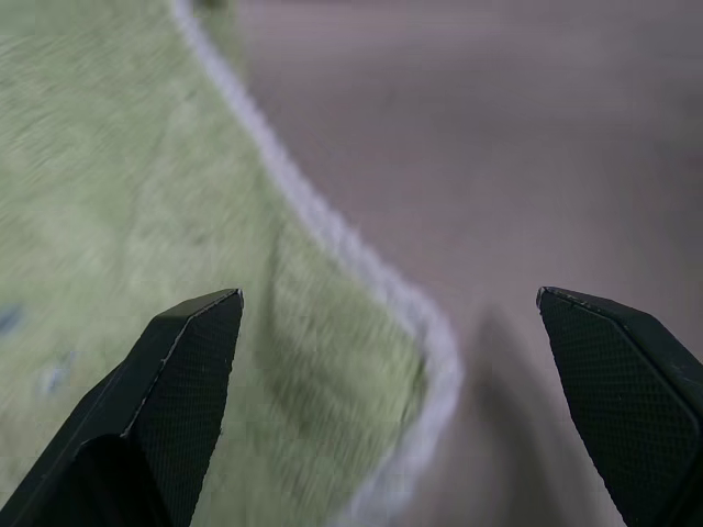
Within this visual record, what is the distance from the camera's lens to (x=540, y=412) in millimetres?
96

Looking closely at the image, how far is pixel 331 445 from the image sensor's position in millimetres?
93

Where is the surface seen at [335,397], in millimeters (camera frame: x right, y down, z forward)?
(-4, 30, 98)

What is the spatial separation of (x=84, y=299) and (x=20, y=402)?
32mm

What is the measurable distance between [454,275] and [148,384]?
84 millimetres

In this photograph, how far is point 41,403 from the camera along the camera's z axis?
0.11 metres

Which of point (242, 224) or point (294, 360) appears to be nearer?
point (294, 360)

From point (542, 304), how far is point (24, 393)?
0.431ft

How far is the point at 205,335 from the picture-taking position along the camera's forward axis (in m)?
0.08

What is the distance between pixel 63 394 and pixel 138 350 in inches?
2.23

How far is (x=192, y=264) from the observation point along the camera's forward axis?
0.424 ft

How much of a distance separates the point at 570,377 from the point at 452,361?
25mm

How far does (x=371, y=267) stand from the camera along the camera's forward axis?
0.12 m

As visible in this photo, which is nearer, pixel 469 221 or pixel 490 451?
pixel 490 451

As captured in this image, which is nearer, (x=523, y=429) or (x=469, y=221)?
(x=523, y=429)

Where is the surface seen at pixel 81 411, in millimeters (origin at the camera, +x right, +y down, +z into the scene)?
(-38, 21, 60)

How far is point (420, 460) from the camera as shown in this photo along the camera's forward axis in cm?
9.0

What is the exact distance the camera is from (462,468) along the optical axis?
9.0 cm

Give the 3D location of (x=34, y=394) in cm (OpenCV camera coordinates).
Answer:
(-8.0, 3.3, 10.8)

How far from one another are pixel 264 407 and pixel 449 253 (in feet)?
0.22

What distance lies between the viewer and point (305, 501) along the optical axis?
86mm
